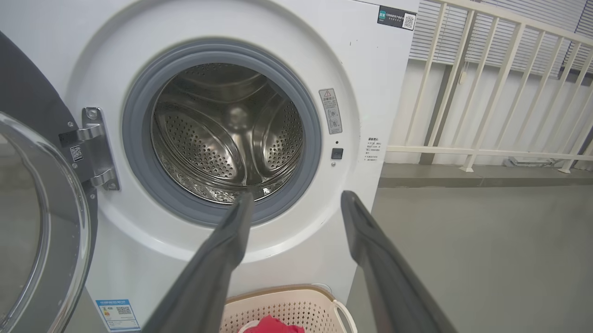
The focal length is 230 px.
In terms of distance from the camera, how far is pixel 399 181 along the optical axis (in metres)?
1.448

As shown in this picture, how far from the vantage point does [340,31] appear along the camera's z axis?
34.9 cm

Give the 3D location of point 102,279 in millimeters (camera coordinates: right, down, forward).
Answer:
(-385, 235, 437)

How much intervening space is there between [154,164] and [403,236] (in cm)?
96.3

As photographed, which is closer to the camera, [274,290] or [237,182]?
[274,290]

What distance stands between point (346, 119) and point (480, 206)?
127.5cm

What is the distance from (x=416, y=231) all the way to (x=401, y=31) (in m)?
0.904

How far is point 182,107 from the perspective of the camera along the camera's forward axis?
2.189 feet

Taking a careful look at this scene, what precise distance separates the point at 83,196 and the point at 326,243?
1.403 feet

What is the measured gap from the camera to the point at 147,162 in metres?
0.386

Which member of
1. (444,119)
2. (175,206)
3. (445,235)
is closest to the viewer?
(175,206)

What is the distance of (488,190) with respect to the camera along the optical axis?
143.0 cm

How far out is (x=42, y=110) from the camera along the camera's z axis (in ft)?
0.823

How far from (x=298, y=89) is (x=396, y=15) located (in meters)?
0.195

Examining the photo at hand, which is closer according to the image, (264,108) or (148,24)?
(148,24)

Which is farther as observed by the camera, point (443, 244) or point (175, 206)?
point (443, 244)

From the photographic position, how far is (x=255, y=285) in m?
0.515

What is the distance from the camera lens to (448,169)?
1.630m

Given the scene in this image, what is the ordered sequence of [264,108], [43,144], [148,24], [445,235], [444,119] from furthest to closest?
[444,119], [445,235], [264,108], [148,24], [43,144]

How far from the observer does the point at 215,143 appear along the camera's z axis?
75.9 cm

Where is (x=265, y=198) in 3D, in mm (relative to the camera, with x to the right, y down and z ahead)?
(-66, 80, 490)

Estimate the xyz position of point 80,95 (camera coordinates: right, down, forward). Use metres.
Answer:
(-0.319, -0.098, 0.324)

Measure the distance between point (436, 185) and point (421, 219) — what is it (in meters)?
0.501
